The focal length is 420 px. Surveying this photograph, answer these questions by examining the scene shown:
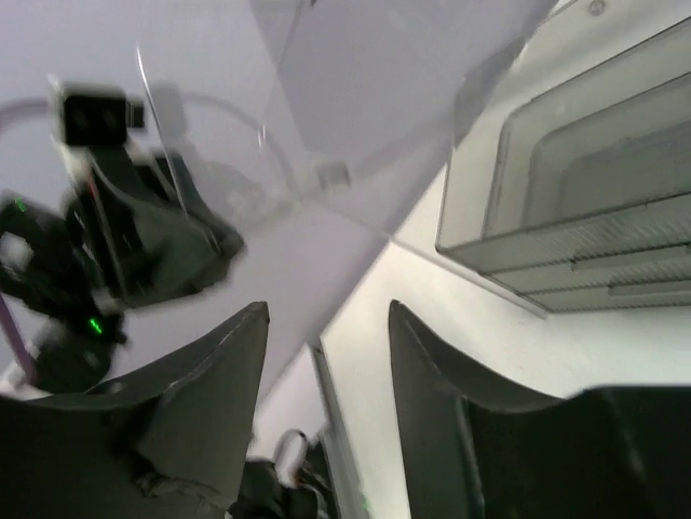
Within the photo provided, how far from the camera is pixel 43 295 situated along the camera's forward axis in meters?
0.318

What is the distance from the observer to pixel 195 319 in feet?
2.427

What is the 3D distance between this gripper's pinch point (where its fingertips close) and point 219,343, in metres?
0.052

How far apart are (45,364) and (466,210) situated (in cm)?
37.5

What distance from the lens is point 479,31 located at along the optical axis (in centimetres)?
60.5

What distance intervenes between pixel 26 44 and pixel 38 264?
0.356 metres

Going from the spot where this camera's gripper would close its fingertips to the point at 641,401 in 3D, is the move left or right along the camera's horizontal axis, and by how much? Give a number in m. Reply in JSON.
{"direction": "right", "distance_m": 0.030}

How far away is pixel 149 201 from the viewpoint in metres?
0.249

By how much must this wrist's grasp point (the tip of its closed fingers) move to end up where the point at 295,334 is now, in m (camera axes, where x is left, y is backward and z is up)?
(0.089, -0.653, -0.113)

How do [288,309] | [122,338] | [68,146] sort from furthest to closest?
[288,309]
[122,338]
[68,146]

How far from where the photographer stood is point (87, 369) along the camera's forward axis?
346mm

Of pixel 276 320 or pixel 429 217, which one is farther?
pixel 276 320

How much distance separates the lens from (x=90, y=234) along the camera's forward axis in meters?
0.263

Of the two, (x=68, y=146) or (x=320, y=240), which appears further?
(x=320, y=240)

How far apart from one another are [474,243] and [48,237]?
318 millimetres

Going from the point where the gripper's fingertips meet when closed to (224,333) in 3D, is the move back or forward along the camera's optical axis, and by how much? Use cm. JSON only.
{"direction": "back", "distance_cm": 3.9}

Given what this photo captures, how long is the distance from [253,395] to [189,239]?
0.428ft

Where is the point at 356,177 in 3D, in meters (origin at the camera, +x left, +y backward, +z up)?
(-0.017, -0.672, 0.140)

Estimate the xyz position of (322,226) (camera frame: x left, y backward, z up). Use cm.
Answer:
(3.9, -70.4, 6.5)

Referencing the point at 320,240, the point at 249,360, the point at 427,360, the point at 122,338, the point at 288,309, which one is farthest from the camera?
the point at 288,309

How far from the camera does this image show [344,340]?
724 millimetres

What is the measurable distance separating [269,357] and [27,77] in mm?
562

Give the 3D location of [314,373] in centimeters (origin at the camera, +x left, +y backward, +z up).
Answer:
(5.5, -75.4, -19.2)

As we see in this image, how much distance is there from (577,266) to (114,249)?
31.2 cm

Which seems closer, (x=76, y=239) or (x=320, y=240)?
(x=76, y=239)

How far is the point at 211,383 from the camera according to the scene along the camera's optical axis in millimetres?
86

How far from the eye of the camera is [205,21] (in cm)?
52.5
